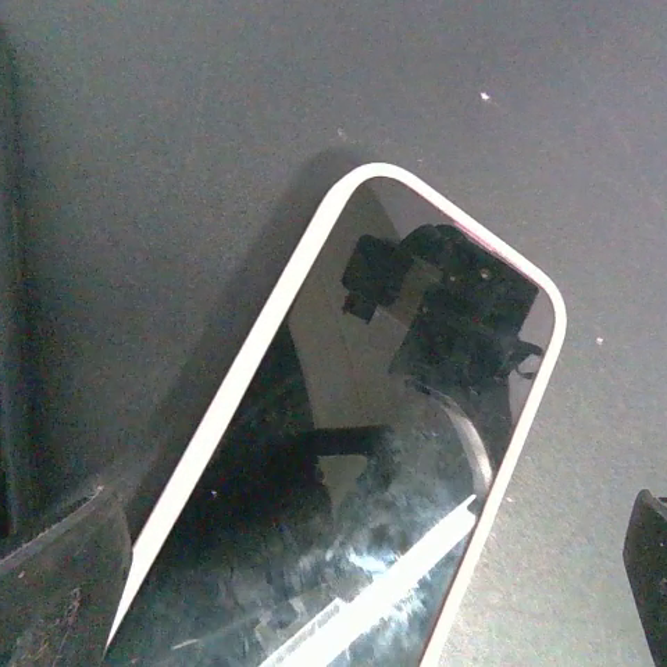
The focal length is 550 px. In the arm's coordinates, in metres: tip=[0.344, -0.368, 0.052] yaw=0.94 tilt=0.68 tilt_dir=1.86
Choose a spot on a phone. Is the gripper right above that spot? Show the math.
Phone: pixel (314, 531)
Where the gripper would land: (316, 492)
Offset right in the image ≈ -0.001 m
Offset up in the image ≈ -0.009 m
Image right, in the arm's axes = (cos(yaw), sin(yaw)) = (cos(0.94), sin(0.94)) = (0.590, 0.808)
Image up, in the arm's axes = (-sin(yaw), cos(yaw)) = (-0.808, 0.590)
Move = offset right * image right + offset up * image up = -0.001 * (0.590, 0.808) + (-0.009) * (-0.808, 0.590) = (0.007, -0.006) m
New position = tip + move = (0.344, -0.368) + (0.007, -0.006) = (0.351, -0.374) m
Distance to move = sqrt(0.007^2 + (-0.006)^2) = 0.009 m
Lined up (within 0.02 m)? 0.009 < 0.02, so yes
